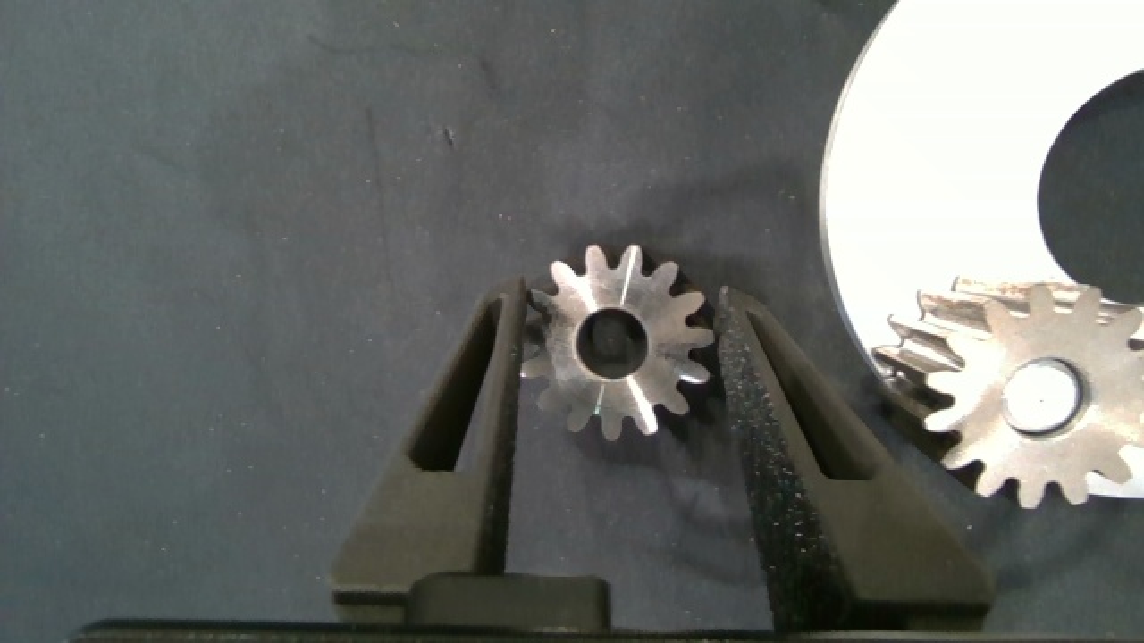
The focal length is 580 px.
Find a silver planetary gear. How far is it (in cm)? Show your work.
Position in the image: (614, 363)
Opposite edges: (607, 436), (631, 246)
Size in pixels = sqrt((631 - 607)^2 + (436 - 246)^2) = 192 px
Physical size: about 4.2 cm
Depth = focal length * physical size / size in pixels = 580 * 4.2 / 192 = 12.7 cm
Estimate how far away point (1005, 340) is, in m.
0.104
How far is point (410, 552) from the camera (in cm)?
6.7
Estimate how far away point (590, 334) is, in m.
0.132
